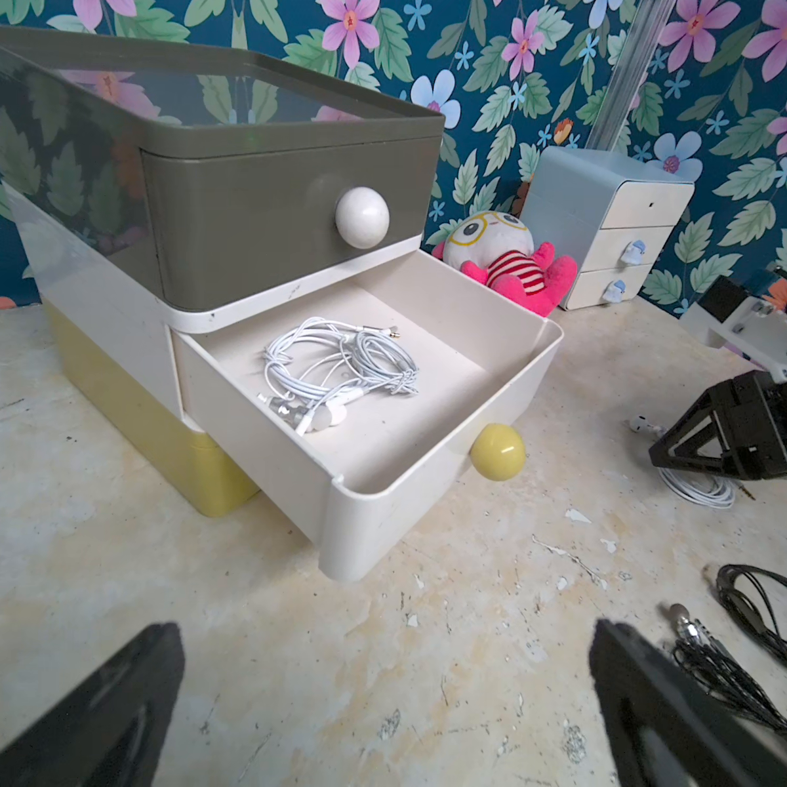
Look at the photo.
Looking from the camera, on which side of the white knob seen at (361,206) would you find the yellow knob seen at (496,454), left or right?
A. right
B. left
A
If I tell someone standing where the camera is to look left of the white knob seen at (361,206) to find the yellow knob seen at (496,454), is that correct advice?
A. no
B. yes
A
